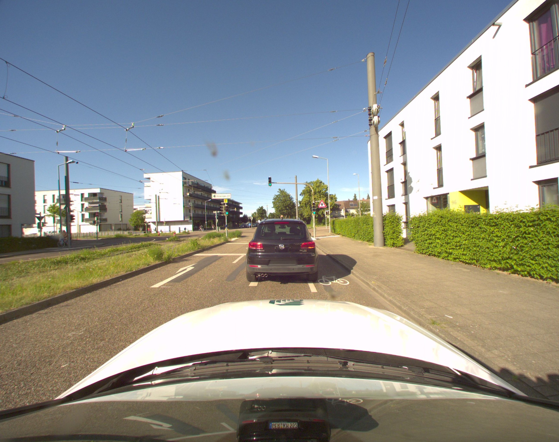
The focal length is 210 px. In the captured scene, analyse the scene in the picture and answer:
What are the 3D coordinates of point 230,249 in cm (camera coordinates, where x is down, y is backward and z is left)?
(170, -1203, 305)

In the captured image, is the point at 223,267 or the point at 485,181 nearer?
the point at 223,267

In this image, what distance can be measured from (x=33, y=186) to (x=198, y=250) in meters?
24.9

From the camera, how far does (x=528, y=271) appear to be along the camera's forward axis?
4572mm

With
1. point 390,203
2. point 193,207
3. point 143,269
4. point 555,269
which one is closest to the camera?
point 555,269

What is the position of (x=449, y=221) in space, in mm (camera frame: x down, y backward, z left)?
(57, -6622, -5247)

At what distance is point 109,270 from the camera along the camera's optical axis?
21.5ft

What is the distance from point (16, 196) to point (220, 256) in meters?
26.2

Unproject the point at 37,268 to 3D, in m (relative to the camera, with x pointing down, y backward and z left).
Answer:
(1.89, -8.32, 9.77)

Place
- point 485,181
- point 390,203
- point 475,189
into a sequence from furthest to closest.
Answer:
1. point 390,203
2. point 475,189
3. point 485,181

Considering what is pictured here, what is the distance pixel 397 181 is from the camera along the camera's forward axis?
15764 millimetres

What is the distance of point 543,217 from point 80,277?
36.8 feet

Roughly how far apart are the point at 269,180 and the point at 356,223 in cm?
886

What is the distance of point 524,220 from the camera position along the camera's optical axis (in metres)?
4.52

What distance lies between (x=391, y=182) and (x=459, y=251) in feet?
39.0

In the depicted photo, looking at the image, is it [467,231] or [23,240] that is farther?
[23,240]

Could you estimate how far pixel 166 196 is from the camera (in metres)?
57.0

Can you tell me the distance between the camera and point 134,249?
13.8 metres

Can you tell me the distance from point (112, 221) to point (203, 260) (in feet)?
238

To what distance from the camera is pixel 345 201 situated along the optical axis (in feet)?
249

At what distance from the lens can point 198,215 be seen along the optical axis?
6595 centimetres

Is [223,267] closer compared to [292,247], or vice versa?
[292,247]

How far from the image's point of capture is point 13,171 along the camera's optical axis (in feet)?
67.1
